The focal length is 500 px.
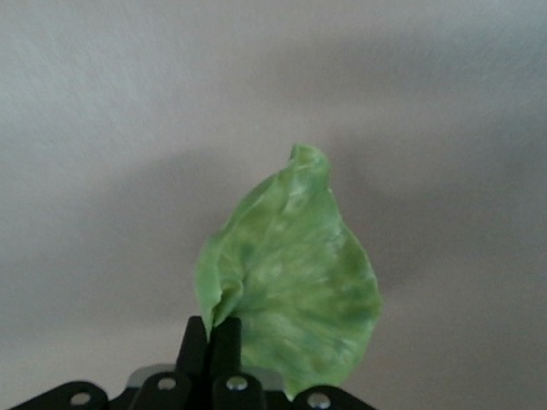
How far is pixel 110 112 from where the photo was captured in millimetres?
263

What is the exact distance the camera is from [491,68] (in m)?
0.26

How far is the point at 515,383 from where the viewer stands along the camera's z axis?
306 mm

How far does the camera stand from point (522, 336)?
30.0 centimetres

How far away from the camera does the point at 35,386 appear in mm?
299

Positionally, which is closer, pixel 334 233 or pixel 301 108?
pixel 334 233

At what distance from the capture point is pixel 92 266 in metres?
0.28

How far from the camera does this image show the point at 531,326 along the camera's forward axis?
0.30 metres

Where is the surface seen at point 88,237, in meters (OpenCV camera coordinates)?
(-0.106, 0.018, 0.279)

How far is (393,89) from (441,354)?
0.516 ft

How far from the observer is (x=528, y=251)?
0.29 metres

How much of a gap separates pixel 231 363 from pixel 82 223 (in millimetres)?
176

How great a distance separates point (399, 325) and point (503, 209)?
0.288ft

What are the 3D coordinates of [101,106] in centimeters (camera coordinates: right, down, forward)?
(-9.4, -5.4, 26.2)

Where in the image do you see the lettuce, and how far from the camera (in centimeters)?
[295,289], 17.1 centimeters

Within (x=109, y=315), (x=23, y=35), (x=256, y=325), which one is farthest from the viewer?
(x=109, y=315)

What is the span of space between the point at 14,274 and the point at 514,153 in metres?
0.29

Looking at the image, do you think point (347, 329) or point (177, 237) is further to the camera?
point (177, 237)
